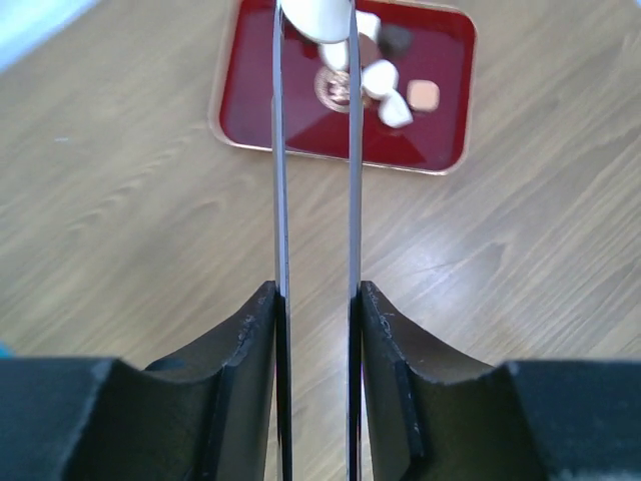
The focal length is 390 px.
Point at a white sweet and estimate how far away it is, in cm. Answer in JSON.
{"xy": [379, 79], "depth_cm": 37.1}
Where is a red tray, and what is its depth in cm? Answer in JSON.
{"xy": [428, 145], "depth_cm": 38.1}
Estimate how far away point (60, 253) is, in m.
0.37
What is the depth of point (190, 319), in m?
0.37
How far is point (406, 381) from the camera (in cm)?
6.7
